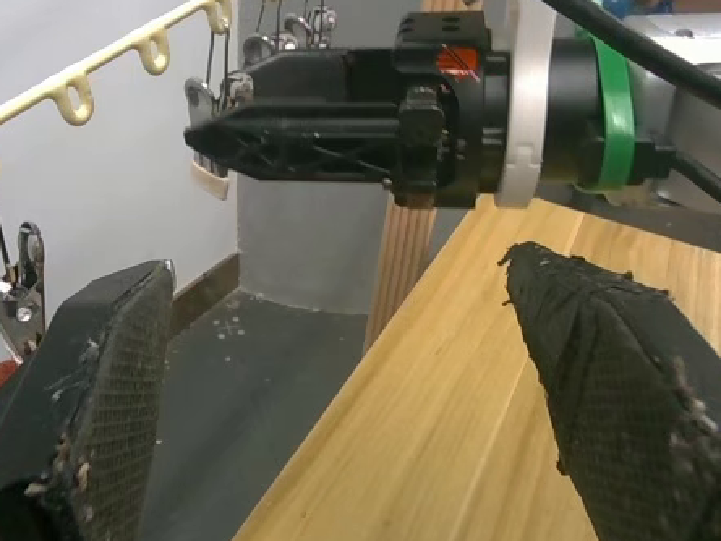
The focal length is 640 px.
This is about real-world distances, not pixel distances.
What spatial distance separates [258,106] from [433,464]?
11.06 inches

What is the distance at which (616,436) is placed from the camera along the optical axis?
0.252 ft

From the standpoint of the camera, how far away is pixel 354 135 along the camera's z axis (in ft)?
0.58

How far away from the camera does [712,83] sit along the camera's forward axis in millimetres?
155

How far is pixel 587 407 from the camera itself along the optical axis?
83 mm

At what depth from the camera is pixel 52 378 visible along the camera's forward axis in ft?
0.21

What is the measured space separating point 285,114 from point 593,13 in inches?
3.25

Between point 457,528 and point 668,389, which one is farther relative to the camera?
point 457,528

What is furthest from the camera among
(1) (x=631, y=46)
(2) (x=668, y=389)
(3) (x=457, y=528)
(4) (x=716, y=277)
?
(4) (x=716, y=277)

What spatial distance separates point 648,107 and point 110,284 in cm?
16.1

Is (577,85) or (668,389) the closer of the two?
(668,389)

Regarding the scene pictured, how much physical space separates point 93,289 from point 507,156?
0.14m

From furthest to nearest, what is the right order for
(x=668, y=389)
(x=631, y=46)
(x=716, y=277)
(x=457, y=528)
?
(x=716, y=277), (x=457, y=528), (x=631, y=46), (x=668, y=389)

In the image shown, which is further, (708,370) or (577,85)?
(577,85)

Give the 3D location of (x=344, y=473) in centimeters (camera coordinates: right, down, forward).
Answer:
(-1.1, 12.1, 38.9)

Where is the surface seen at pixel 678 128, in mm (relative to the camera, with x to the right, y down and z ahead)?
(91, -41, 189)

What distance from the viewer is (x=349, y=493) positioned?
37.9 cm

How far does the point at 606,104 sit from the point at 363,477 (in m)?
0.27

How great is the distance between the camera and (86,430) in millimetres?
61

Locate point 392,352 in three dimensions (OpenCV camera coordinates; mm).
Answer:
(22, 58, 465)

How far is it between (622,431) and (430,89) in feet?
0.42

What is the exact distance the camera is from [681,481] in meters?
0.07

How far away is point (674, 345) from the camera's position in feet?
0.24
